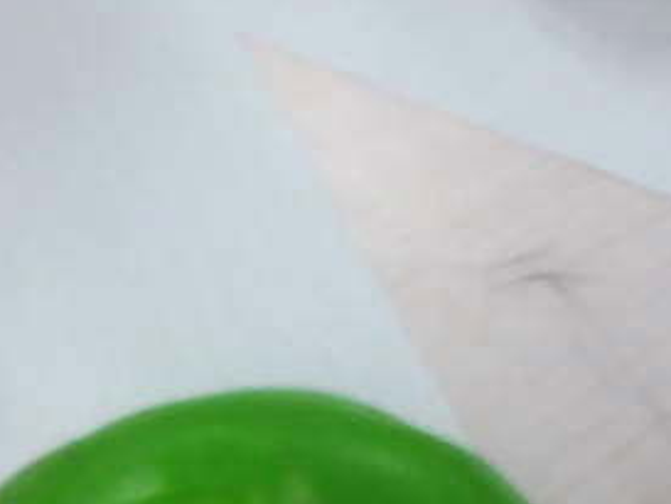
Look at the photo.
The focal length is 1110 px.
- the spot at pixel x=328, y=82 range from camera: 24.0 cm
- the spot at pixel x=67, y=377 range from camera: 19.0 cm
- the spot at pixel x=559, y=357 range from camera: 19.5 cm
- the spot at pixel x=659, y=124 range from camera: 23.4 cm
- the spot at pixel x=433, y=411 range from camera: 18.7 cm
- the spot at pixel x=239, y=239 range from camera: 21.1 cm
